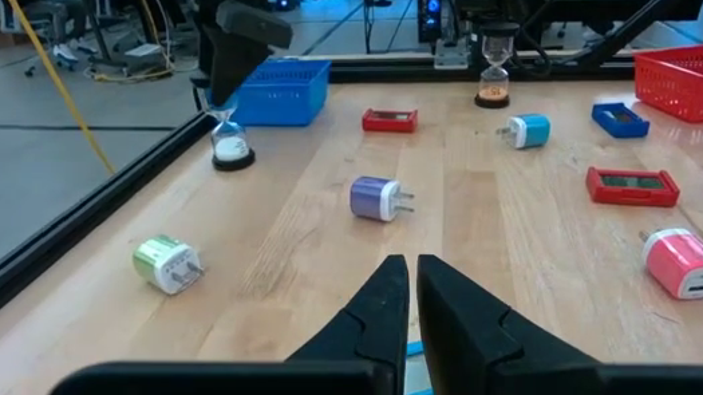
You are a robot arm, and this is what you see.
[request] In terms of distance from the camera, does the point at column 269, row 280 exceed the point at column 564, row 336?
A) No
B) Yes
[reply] B)
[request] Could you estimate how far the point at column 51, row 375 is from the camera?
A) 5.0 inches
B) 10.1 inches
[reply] B)
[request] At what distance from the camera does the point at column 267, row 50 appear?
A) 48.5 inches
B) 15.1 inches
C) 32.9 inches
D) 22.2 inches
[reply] B)
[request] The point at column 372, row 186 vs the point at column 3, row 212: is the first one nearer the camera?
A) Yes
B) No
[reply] A)
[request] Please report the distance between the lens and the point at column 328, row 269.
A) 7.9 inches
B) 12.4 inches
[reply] B)
